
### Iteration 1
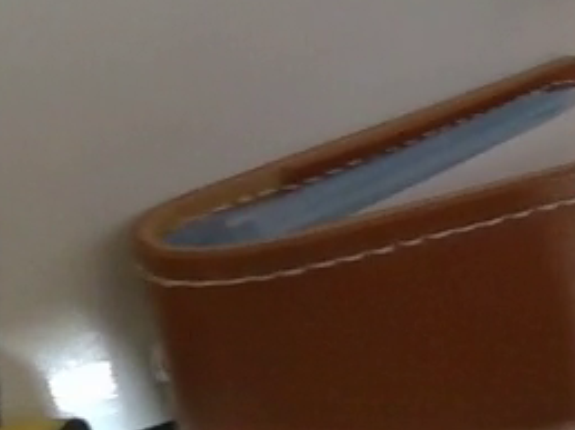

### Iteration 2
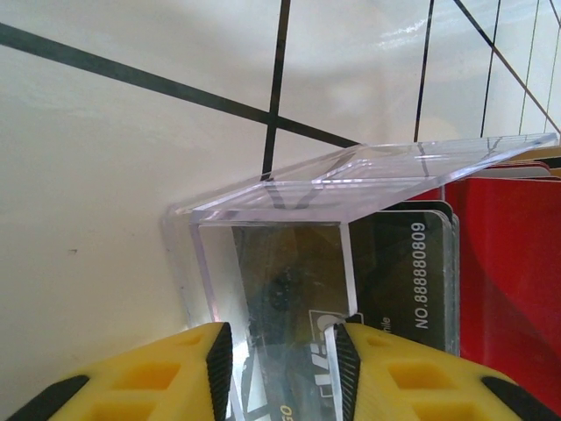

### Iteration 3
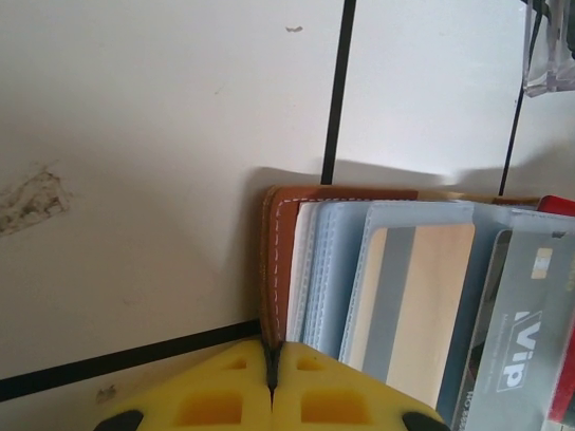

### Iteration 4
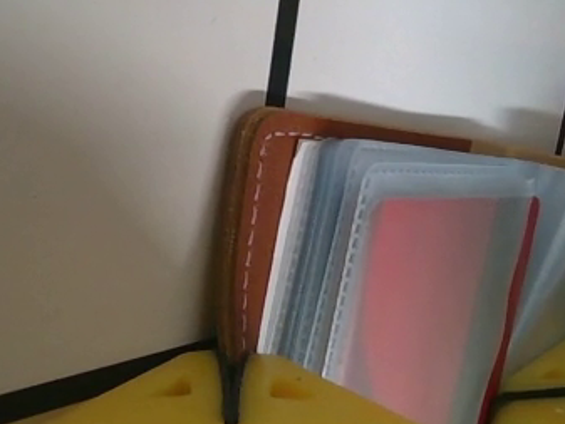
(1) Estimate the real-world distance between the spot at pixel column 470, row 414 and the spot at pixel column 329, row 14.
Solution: 3.4 inches
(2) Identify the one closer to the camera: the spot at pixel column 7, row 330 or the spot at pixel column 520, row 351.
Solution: The spot at pixel column 7, row 330
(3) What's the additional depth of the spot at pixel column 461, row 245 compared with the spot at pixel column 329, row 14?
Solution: 1.0 inches
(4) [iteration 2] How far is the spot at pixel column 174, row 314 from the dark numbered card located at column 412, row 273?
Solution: 2.5 inches
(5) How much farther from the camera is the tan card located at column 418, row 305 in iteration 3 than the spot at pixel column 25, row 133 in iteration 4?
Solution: 1.9 inches
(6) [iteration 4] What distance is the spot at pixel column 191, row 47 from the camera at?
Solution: 3.1 inches
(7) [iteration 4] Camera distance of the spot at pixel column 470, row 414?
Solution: 5.5 inches
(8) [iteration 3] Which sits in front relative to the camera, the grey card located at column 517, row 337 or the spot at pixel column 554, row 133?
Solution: The grey card located at column 517, row 337
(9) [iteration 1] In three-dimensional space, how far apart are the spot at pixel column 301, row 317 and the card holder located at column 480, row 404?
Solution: 0.9 inches
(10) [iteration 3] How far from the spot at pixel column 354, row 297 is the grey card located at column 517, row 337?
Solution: 3.3 inches
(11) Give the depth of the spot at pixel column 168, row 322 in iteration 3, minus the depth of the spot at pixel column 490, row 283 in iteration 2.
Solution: -0.9 inches
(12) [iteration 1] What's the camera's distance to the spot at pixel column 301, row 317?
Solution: 3.5 inches
